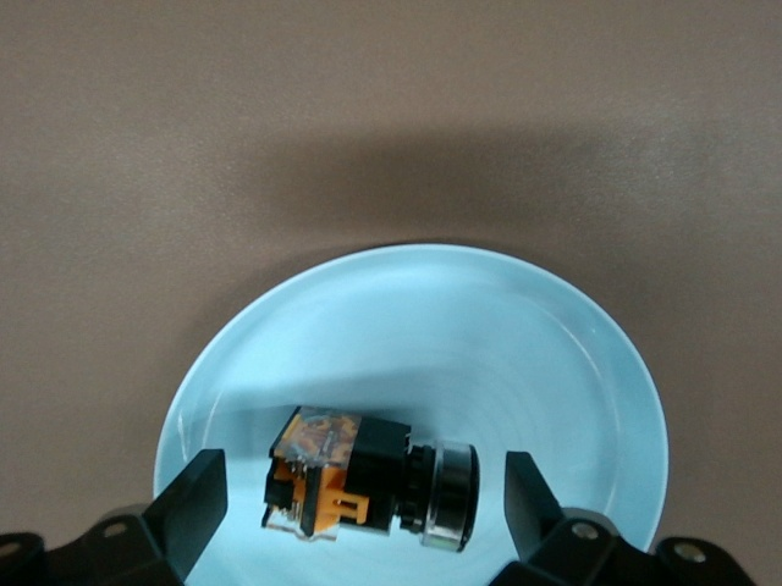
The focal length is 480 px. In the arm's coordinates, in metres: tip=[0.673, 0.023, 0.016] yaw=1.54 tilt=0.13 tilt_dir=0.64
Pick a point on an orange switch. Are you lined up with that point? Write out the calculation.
Orange switch: pixel (368, 477)
Spot straight below the gripper: (365, 477)
Offset right in the picture ~ 0.001 m
Offset up in the picture ~ 0.009 m
Picture right, in the arm's axes = (cos(yaw), sin(yaw)) = (cos(1.54), sin(1.54)) = (0.031, 1.000)
Picture up, in the arm's axes = (-sin(yaw), cos(yaw)) = (-1.000, 0.031)
Move = offset right * picture right + offset up * picture up = 0.001 * (0.031, 1.000) + 0.009 * (-1.000, 0.031) = (-0.009, 0.001) m
Goal = tip + move = (0.673, 0.023) + (-0.009, 0.001) = (0.664, 0.024) m
Length of the move = sqrt((-0.009)**2 + 0.001**2) = 0.009 m
Lined up (within 0.02 m)? 0.009 < 0.02, so yes
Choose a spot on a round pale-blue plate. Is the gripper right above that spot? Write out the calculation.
Round pale-blue plate: pixel (574, 354)
Spot straight below the gripper: (365, 477)
Offset right in the picture ~ 0.078 m
Offset up in the picture ~ 0.037 m
Picture right, in the arm's axes = (cos(yaw), sin(yaw)) = (cos(1.54), sin(1.54)) = (0.031, 1.000)
Picture up, in the arm's axes = (-sin(yaw), cos(yaw)) = (-1.000, 0.031)
Move = offset right * picture right + offset up * picture up = 0.078 * (0.031, 1.000) + 0.037 * (-1.000, 0.031) = (-0.035, 0.079) m
Goal = tip + move = (0.673, 0.023) + (-0.035, 0.079) = (0.638, 0.102) m
Length of the move = sqrt((-0.035)**2 + 0.079**2) = 0.086 m
Lined up (within 0.02 m)? 0.086 >= 0.02, so no
